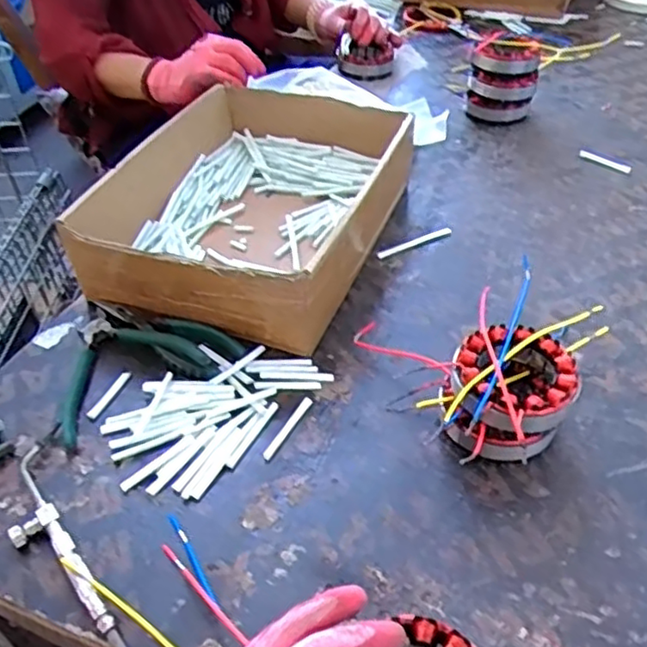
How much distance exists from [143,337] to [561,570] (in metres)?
0.365

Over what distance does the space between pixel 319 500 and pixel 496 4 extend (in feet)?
3.310

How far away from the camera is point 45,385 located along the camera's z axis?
0.562 m

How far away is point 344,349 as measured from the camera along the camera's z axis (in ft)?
1.873

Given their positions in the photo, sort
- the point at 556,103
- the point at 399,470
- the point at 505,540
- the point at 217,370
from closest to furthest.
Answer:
the point at 505,540
the point at 399,470
the point at 217,370
the point at 556,103

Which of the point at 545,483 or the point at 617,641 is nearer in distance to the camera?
the point at 617,641

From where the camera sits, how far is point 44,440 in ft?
1.671

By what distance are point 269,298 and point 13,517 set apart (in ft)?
0.804

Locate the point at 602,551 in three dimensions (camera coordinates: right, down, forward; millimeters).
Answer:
(182, 148, 435)

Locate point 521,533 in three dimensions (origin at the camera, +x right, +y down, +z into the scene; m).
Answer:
(0.132, 0.140, 0.445)

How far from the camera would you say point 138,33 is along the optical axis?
990 mm

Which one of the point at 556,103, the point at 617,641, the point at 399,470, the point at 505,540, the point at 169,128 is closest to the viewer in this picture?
the point at 617,641

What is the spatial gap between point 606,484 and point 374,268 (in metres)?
0.292

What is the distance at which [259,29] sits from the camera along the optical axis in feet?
3.828

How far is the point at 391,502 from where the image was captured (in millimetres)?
467

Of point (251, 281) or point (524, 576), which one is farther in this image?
point (251, 281)

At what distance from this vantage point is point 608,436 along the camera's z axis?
50.0cm

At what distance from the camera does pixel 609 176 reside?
77.5cm

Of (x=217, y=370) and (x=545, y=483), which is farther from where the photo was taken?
(x=217, y=370)

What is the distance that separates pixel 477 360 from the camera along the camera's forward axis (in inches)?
18.74

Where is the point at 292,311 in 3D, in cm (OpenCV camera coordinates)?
(-2.5, -1.0, 53.6)

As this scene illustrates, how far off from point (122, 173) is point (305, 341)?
0.814 ft

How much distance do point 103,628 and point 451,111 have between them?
729 mm
